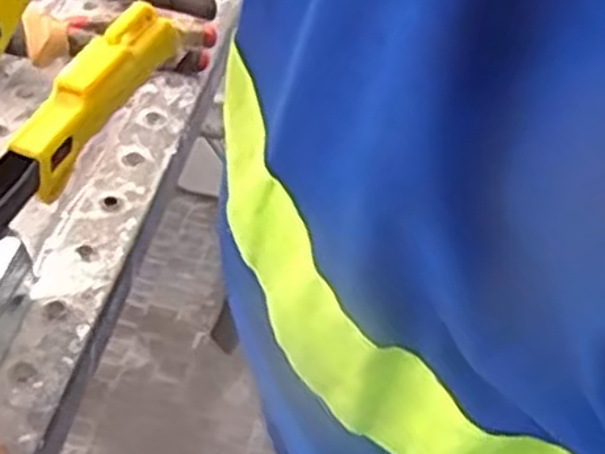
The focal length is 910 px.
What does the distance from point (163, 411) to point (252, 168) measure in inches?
49.01

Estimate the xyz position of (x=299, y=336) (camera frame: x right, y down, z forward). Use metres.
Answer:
(-0.002, 0.036, 0.314)

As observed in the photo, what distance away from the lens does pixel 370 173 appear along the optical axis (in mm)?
246

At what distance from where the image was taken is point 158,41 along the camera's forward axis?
0.42 meters

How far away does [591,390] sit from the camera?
9.13 inches

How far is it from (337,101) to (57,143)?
169 millimetres

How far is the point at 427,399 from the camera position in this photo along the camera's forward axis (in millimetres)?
289

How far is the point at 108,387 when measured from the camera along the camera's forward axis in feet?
4.83

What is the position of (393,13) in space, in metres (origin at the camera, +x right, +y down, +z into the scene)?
(0.019, -0.049, 0.219)

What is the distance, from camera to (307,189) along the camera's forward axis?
282mm

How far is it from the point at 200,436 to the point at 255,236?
1238 mm

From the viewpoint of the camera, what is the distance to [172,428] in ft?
4.91

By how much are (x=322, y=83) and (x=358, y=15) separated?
0.101 feet

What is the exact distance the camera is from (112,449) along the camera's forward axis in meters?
1.43

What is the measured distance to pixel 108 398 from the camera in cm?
146.5

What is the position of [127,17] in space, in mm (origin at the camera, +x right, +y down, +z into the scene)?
(-79, -96, 409)
